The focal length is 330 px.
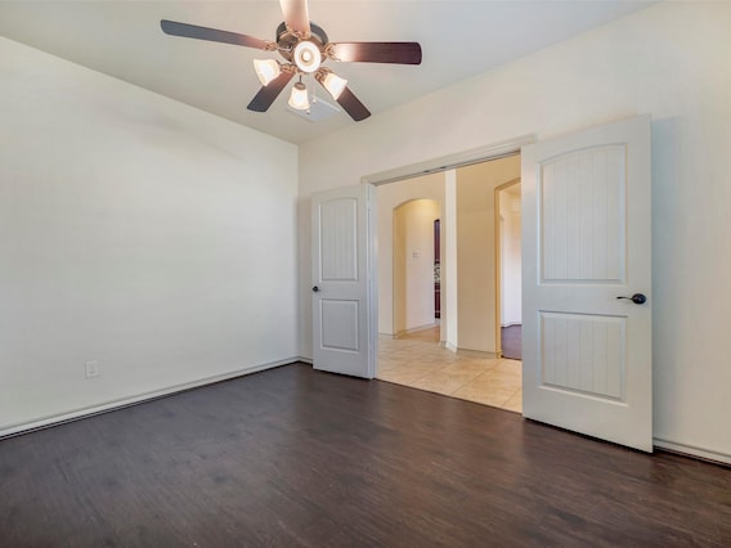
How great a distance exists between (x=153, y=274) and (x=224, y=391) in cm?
129

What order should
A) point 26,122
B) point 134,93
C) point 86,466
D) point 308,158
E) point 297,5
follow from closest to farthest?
1. point 297,5
2. point 86,466
3. point 26,122
4. point 134,93
5. point 308,158

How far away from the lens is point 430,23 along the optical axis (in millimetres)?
2251

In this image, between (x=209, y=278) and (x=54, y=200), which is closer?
(x=54, y=200)

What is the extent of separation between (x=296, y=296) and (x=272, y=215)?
1.07m

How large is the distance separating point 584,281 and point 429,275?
197 inches

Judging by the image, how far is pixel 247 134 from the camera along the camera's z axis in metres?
3.92

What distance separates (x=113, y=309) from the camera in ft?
9.68

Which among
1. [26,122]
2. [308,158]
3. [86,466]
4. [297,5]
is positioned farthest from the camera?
[308,158]

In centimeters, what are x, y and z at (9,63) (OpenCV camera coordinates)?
(-253, -151, 252)

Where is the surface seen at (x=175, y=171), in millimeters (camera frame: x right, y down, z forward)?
(-1831, -995, 3344)

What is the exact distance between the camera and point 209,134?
3.59m

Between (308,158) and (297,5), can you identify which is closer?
(297,5)

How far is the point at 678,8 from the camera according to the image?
1956 millimetres

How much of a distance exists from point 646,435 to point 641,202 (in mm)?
1424

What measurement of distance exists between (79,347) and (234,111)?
2576 millimetres

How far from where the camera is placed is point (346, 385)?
11.3 ft

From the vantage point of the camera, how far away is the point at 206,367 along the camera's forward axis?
3542 mm

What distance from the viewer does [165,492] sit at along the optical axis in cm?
178

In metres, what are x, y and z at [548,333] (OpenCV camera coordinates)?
(1.35, 0.44, 2.38)

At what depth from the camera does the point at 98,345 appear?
2869 mm

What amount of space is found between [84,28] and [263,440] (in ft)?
10.1

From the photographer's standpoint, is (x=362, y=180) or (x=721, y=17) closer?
(x=721, y=17)
